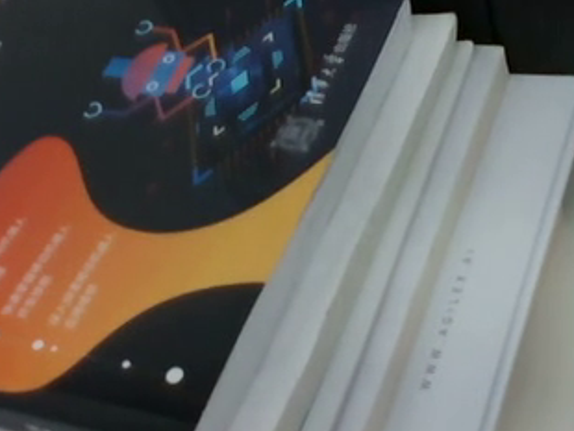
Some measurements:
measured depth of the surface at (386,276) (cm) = 33.5
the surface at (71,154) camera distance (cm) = 36.0
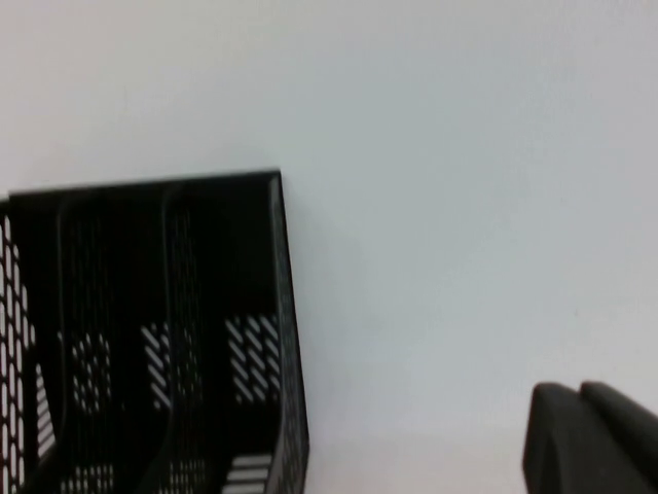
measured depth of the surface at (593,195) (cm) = 57.5
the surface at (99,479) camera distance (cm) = 54.2
